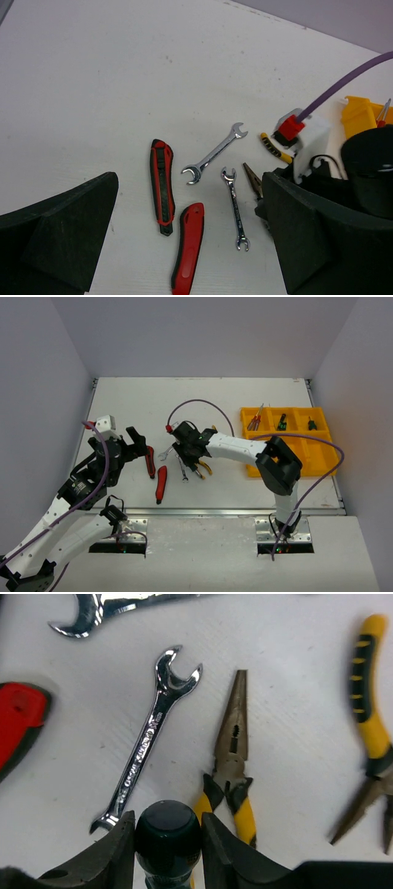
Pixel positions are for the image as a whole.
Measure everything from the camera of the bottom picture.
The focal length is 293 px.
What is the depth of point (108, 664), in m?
0.182
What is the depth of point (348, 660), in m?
0.178
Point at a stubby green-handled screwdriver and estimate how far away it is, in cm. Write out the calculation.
Pixel: (167, 843)
Endpoints: (139, 863), (197, 863)
Apparent size = 197 - 139 = 58 px
Actual size ≈ 2.8 cm
Depth = focal length · actual size / apparent size = 293 · 2.8 / 58 = 14.1 cm
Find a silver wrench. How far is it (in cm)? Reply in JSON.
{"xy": [146, 746], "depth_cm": 19.8}
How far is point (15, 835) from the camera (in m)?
0.225
